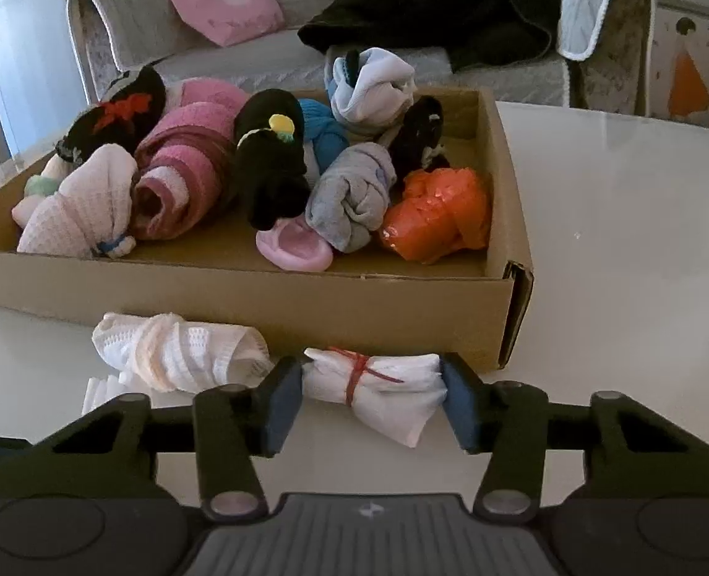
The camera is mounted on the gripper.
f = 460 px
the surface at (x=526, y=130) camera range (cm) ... 35.8
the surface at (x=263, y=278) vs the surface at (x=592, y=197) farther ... surface at (x=592, y=197)
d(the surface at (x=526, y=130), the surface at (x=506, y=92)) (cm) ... 67.4
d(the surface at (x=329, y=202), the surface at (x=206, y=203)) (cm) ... 8.0
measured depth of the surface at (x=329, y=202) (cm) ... 19.7
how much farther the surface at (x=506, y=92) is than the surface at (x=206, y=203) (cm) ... 69.1
